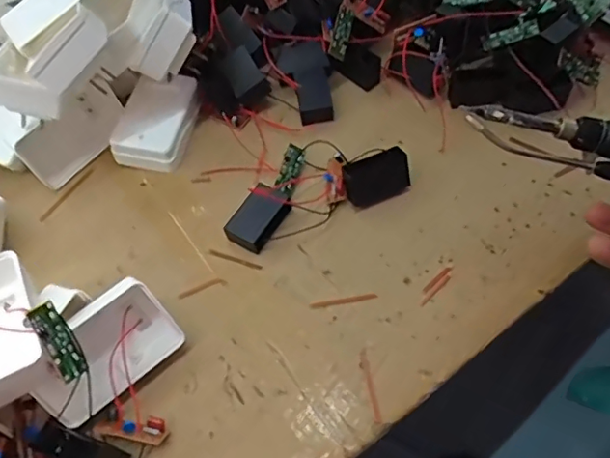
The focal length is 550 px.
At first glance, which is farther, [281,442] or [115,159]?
[115,159]

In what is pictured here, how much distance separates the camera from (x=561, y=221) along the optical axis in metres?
0.404

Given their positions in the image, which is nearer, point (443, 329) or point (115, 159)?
point (443, 329)

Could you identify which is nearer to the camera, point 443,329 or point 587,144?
point 587,144

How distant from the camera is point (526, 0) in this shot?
47.4 centimetres

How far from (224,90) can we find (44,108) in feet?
0.455

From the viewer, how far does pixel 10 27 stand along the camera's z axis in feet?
1.302

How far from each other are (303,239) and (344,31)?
0.618 feet

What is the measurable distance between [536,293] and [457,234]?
0.071 m

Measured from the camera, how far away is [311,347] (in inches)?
14.80

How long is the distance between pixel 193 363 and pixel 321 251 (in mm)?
120

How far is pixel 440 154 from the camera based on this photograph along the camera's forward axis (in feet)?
1.451

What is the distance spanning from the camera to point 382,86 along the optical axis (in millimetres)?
494

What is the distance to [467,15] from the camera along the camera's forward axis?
0.449 metres

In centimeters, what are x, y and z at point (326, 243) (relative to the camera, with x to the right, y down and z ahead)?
(1.7, 1.1, 41.1)

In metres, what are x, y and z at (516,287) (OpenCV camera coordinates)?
(0.150, 0.041, 0.379)

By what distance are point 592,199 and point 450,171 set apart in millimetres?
109

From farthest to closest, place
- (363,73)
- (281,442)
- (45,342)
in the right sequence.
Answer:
(363,73)
(281,442)
(45,342)

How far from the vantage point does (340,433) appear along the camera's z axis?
0.346 m

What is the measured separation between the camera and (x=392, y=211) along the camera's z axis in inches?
16.76

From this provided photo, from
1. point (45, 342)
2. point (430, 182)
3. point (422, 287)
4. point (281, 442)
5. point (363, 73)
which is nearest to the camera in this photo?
point (45, 342)

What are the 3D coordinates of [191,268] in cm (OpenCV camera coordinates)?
(-8.5, 3.0, 41.8)

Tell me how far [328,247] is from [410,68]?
173mm
